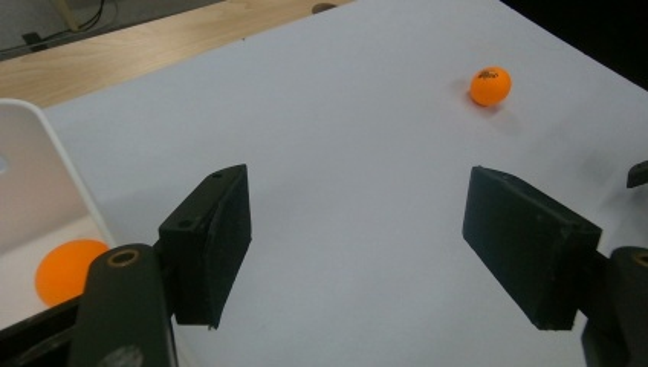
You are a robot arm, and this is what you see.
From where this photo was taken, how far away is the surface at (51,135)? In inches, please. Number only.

6.0

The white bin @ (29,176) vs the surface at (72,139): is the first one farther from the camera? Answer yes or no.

no

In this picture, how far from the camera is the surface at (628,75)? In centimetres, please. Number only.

53.0

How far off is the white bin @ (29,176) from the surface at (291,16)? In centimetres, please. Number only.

35.3

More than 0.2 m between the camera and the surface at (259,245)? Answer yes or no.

yes

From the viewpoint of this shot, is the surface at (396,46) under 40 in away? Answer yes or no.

yes

